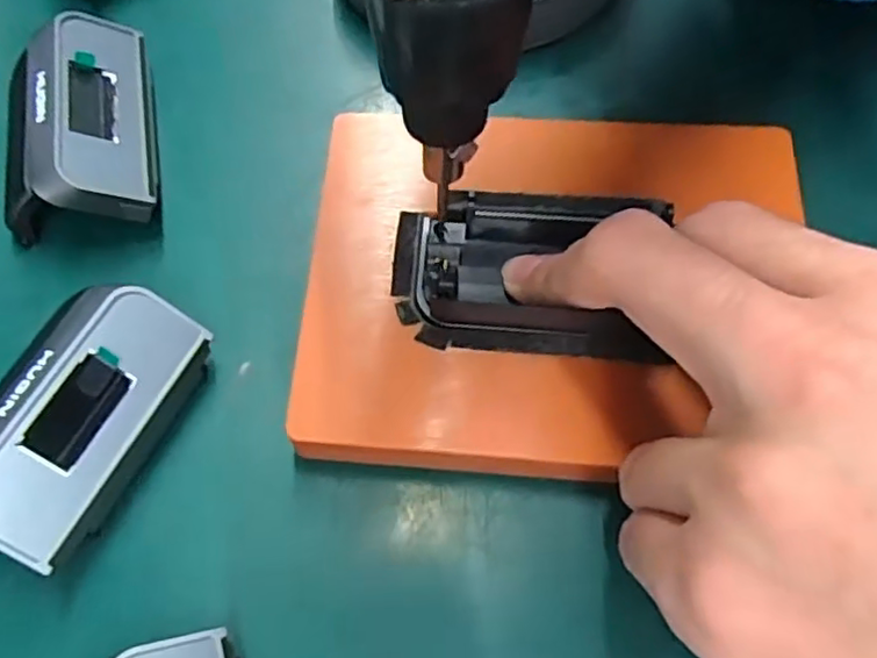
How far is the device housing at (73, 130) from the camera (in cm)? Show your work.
Endpoints: (82, 13), (82, 215)
Physical size ≈ 6.5 cm
Size in the image = 215 - 13 = 202 px
Focal length ≈ 710 px
Distance from the camera = focal length × physical size / size in the image = 710 × 6.5 / 202 = 22.8 cm
